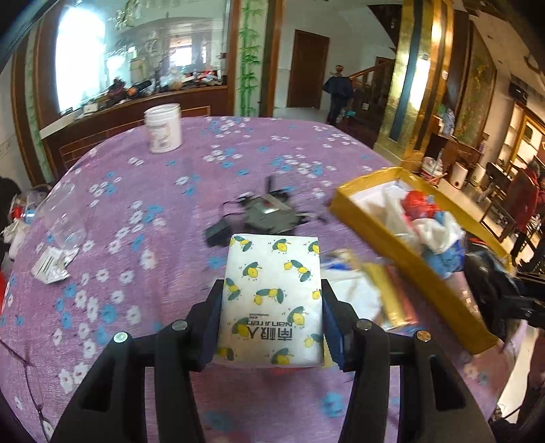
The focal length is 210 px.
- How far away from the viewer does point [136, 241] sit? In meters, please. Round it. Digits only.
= 0.22
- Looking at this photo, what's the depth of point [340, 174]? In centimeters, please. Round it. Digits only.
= 41
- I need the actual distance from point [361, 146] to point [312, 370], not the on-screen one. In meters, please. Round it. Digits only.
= 0.61
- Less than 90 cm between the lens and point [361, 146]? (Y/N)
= Y
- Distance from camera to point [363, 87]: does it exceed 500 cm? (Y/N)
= N
